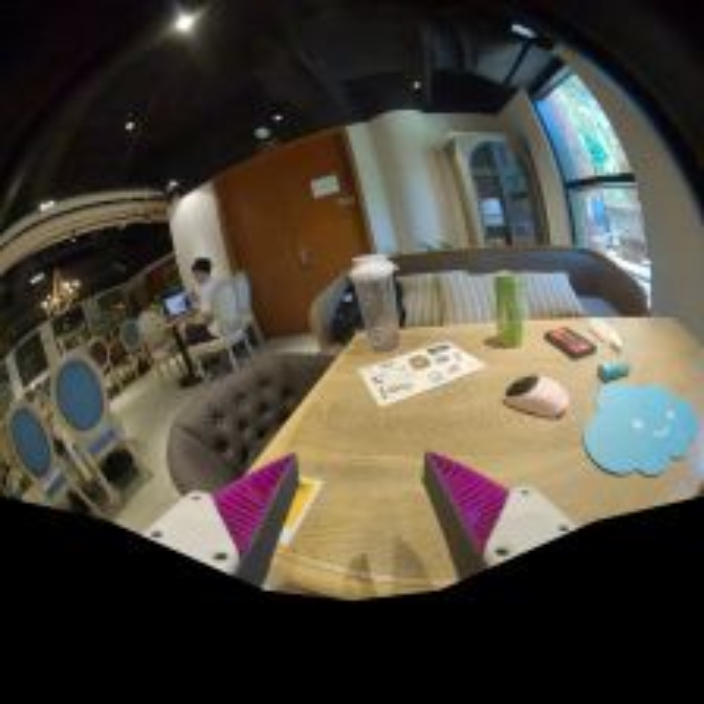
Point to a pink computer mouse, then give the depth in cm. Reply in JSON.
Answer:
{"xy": [539, 397], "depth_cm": 31.3}

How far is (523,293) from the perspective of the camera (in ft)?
3.81

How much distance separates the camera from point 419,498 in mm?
262

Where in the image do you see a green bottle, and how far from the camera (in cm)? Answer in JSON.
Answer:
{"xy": [507, 309], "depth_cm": 48.4}

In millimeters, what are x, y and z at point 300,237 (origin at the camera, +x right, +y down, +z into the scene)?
(-621, -1353, 3030)

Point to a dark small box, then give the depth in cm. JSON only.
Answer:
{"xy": [570, 341], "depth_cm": 43.4}

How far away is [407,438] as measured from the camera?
358mm

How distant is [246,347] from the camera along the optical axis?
2.98 metres

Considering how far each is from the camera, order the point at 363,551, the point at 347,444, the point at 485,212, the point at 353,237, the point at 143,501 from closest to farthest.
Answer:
1. the point at 363,551
2. the point at 347,444
3. the point at 143,501
4. the point at 485,212
5. the point at 353,237

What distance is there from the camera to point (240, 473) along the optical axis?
65.8 centimetres

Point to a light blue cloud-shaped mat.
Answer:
(645,432)

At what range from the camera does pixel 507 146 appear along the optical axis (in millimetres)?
1829

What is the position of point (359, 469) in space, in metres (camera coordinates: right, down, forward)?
(0.009, 0.148, 0.322)

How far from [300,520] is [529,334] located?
0.59 metres

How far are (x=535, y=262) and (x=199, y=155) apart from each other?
4.05m

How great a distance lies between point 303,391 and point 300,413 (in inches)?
15.65

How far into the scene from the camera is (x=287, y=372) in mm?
873

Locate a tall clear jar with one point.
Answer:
(375, 303)

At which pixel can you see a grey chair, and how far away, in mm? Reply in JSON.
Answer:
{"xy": [237, 410], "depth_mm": 735}

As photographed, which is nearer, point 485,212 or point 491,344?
point 491,344

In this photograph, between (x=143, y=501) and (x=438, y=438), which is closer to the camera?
(x=438, y=438)

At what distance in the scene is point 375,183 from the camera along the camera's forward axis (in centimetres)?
258.7

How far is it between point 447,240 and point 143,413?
12.245 ft
